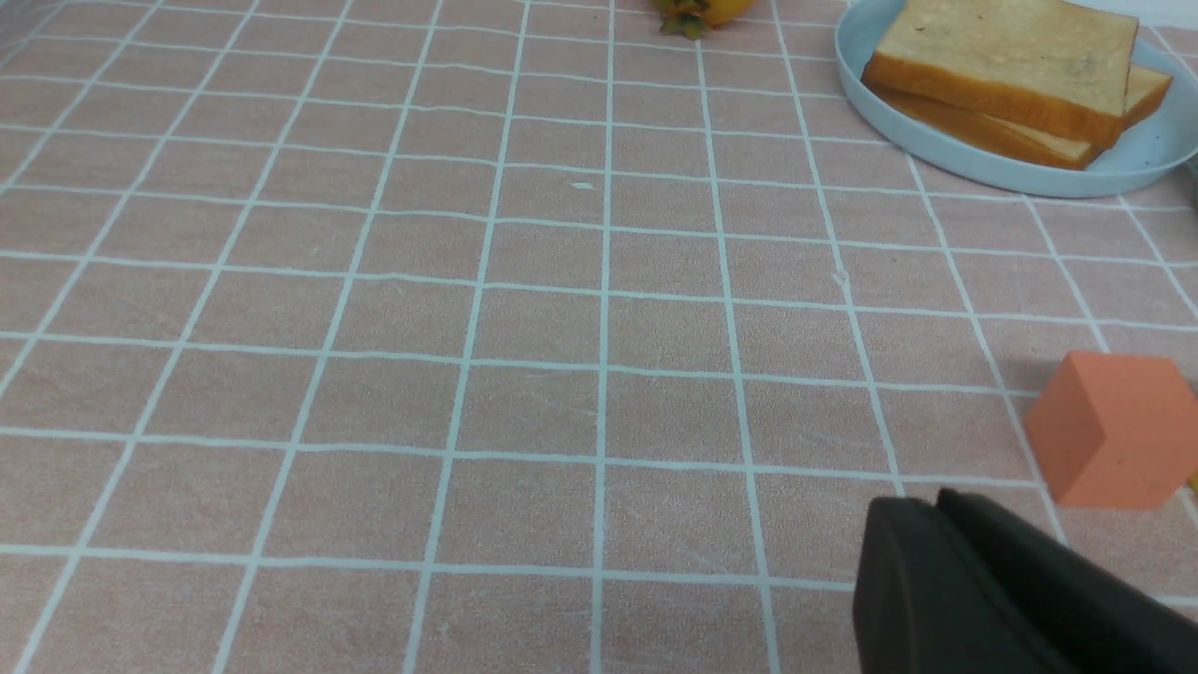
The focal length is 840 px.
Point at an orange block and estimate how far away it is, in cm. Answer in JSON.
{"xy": [1110, 432], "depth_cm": 25.5}
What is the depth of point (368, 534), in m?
0.25
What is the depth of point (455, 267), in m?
0.33
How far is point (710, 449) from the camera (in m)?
0.28
